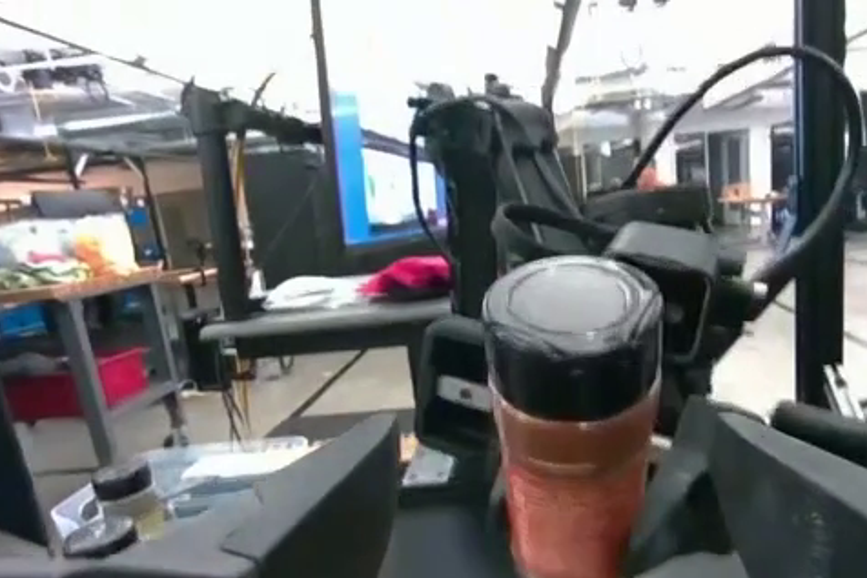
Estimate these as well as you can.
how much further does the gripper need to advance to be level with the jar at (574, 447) 29 mm
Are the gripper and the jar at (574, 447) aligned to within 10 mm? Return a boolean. false
